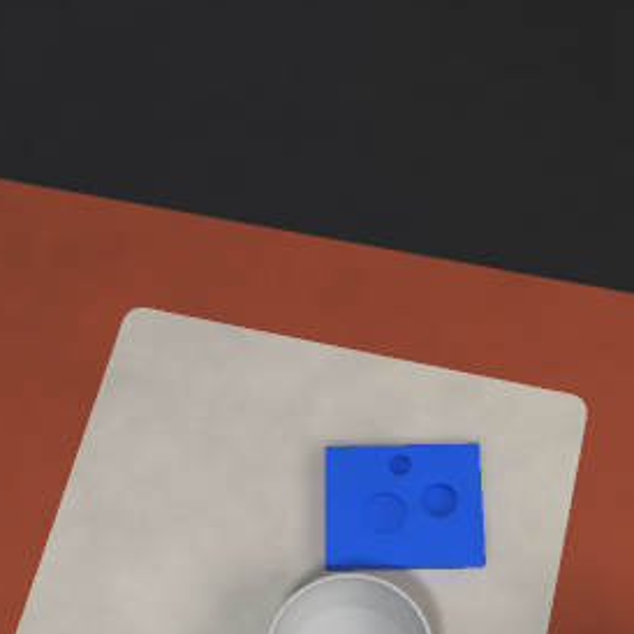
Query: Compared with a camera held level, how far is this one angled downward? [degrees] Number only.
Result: 62
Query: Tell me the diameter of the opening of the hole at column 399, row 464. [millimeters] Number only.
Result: 16
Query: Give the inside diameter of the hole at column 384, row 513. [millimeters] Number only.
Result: 31
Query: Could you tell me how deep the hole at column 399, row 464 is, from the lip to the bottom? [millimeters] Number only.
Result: 8
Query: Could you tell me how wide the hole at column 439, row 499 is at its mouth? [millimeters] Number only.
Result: 26
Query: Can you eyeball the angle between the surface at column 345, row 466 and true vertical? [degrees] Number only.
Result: 90
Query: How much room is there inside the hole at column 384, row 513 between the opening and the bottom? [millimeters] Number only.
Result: 4
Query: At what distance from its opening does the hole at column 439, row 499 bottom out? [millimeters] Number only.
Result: 8
